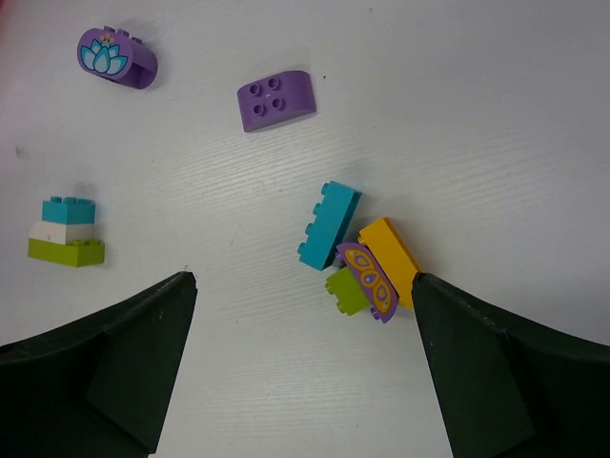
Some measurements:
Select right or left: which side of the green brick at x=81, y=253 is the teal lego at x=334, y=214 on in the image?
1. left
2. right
2. right

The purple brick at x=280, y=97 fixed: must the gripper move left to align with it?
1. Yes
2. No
1. Yes

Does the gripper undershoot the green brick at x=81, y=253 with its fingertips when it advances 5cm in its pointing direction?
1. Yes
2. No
1. Yes

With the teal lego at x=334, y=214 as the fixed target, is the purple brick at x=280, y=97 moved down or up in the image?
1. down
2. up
1. down

